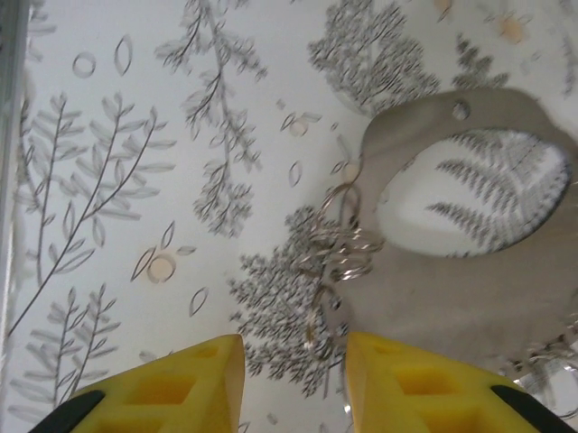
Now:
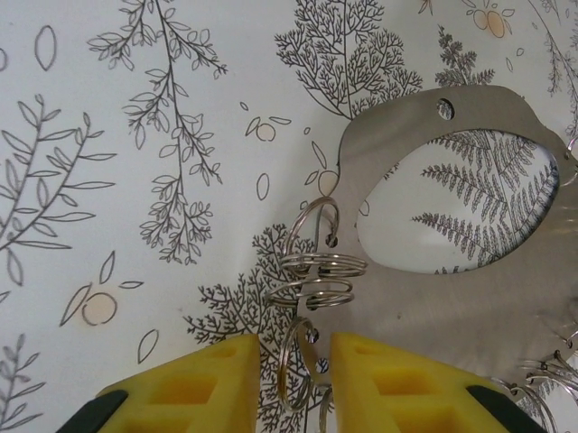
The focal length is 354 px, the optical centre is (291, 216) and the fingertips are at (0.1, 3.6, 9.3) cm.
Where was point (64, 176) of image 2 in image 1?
[135, 160]
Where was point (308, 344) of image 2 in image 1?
[331, 310]
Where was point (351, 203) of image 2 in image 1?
[372, 191]
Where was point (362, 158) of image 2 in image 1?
[383, 151]
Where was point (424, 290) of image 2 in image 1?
[435, 270]
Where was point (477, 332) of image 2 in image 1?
[485, 314]
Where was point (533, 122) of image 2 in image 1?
[546, 123]
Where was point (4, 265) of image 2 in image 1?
[90, 229]
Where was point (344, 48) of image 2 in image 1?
[368, 54]
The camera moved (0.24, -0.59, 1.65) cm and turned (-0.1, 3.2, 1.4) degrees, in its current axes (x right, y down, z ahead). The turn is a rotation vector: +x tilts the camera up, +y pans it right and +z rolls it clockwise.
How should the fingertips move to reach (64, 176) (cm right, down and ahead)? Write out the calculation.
Same point in image 1: (135, 160)
Lens distortion: small
Corrected for the turn = (135, 160) rotated by (0.1, -3.2, -1.4) degrees = (109, 162)
Disparity in x = 109 − 64 = 45 px
Pixels from centre = 109 − 291 = -182 px
Depth = (focal length × move right − pixels from centre × move ahead) / disparity = (354 × 0.24 − (-182) × 1.65) / 45 = (84.96 − (-300.3)) / 45 = 385.26 / 45 = 8.6 cm
Right of the camera = (x − centre x) × depth / focal length = (64 − 291) × 8.6 / 354 = -5.5 cm
Down from the camera = (y − centre y) × depth / focal length = (176 − 216) × 8.6 / 354 = -1.0 cm
Offset = (right, down, depth) − fingertips = (-5.5, -1.0, 8.6) − (0.1, 3.6, 9.3) = (-5.6, -4.6, -0.7) cm
Between the fingers? no
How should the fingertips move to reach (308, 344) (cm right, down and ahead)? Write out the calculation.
Same point in image 1: (331, 310)
Lens distortion: small
Corrected for the turn = (331, 310) rotated by (0.1, -3.2, -1.4) degrees = (313, 308)
Disparity in y = 308 − 344 = -36 px
Pixels from centre = 308 − 216 = 92 px
Depth = (focal length × move down − pixels from centre × move ahead) / disparity = (354 × (-0.59) − 92 × 1.65) / (-36) = (-208.86 − 151.8) / (-36) = -360.66 / (-36) = 10.0 cm
Right of the camera = (x − centre x) × depth / focal length = (308 − 291) × 10.0 / 354 = 0.5 cm
Down from the camera = (y − centre y) × depth / focal length = (344 − 216) × 10.0 / 354 = 3.6 cm
Offset = (right, down, depth) − fingertips = (0.5, 3.6, 10.0) − (0.1, 3.6, 9.3) = (0.4, 0.0, 0.7) cm
Between the fingers? maybe
